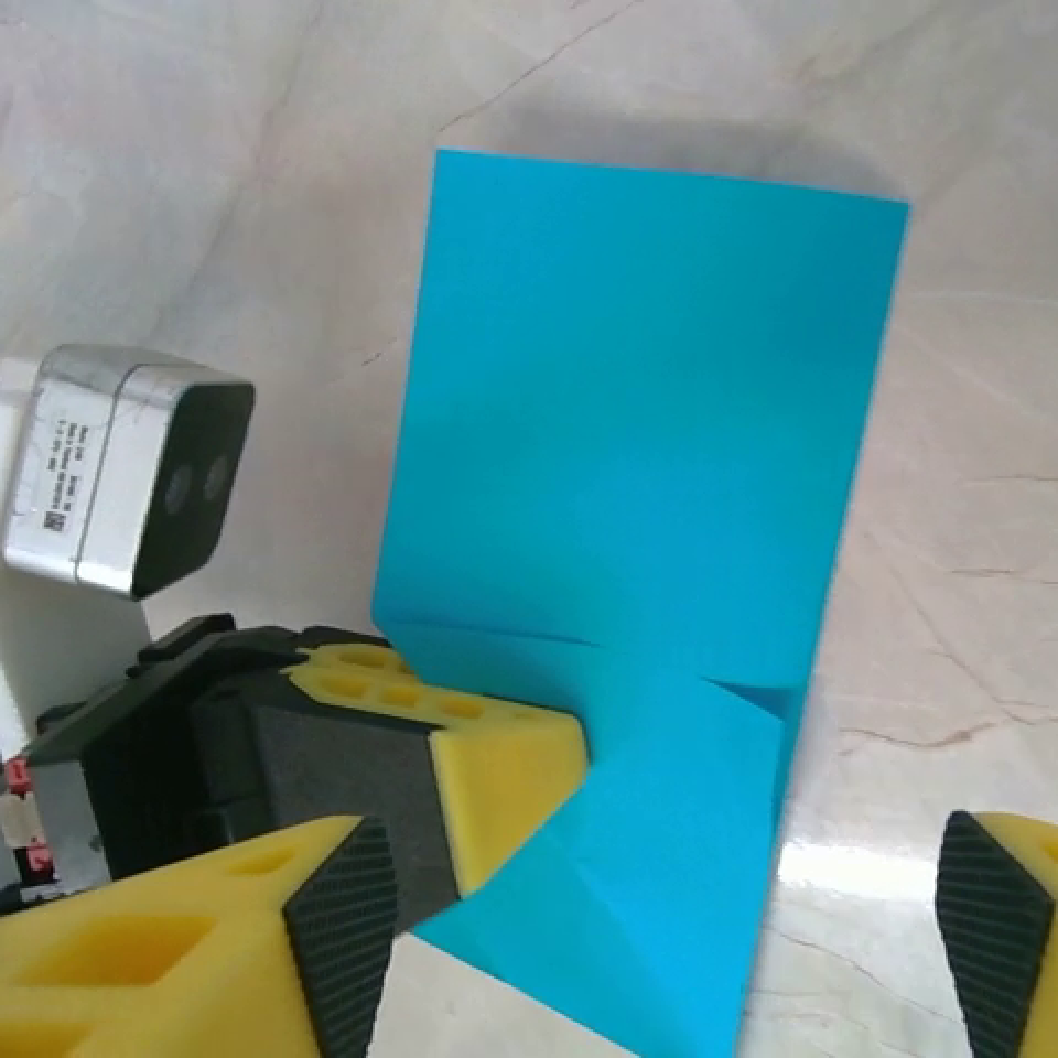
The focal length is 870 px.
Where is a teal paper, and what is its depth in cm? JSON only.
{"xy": [644, 351], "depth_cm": 17.8}
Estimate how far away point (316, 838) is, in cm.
8.3
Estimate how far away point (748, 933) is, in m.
0.189
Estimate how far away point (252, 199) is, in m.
0.256
